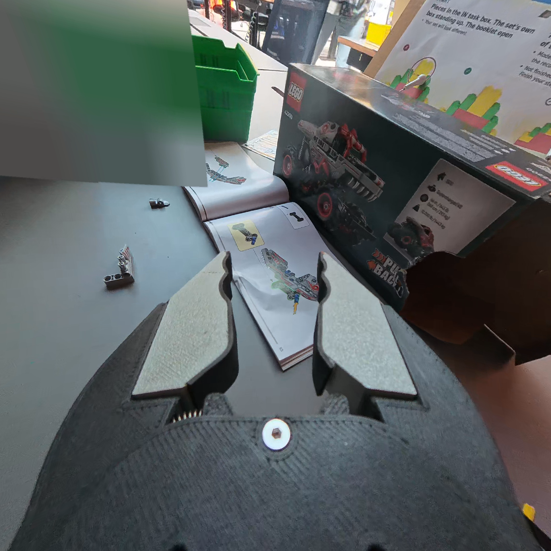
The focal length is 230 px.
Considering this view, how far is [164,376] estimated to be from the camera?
0.065 metres

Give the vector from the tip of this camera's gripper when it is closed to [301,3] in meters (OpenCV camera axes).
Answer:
(0.138, -1.415, 1.062)

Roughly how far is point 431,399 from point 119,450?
7.6 cm

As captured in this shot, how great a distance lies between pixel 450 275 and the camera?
0.839 feet

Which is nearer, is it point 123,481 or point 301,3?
point 123,481

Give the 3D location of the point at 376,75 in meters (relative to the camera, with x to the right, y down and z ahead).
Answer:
(0.139, -0.276, 0.319)

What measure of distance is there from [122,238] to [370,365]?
0.902 feet

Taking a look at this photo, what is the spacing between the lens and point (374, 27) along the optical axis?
1.847 m

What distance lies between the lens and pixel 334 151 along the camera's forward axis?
23.9 cm

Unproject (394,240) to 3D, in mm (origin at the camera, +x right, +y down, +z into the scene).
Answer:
(110, -33, 215)

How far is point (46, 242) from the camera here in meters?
0.233

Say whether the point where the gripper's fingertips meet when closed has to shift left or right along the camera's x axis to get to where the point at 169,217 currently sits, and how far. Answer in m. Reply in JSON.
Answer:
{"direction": "left", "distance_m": 0.129}

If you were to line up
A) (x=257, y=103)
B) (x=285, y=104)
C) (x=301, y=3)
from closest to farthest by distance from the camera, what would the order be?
(x=285, y=104) → (x=257, y=103) → (x=301, y=3)

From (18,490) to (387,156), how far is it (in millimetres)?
333

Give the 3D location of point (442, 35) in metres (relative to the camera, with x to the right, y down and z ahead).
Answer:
(0.195, -0.280, 0.270)

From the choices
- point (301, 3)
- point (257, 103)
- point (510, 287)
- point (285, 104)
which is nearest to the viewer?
point (510, 287)

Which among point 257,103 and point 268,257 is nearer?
point 268,257

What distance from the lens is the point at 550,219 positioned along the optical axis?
5.59 inches

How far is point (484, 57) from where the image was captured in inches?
9.73

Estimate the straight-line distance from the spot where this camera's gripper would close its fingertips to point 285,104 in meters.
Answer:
0.227

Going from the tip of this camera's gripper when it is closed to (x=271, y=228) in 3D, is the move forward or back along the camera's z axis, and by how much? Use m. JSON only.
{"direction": "forward", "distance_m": 0.126}

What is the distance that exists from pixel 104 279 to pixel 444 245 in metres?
0.290

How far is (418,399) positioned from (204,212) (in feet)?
0.881

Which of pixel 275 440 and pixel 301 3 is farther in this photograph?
pixel 301 3

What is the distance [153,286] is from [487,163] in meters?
0.283

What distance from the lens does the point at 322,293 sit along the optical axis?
0.110 metres

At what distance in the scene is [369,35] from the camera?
6.239 feet
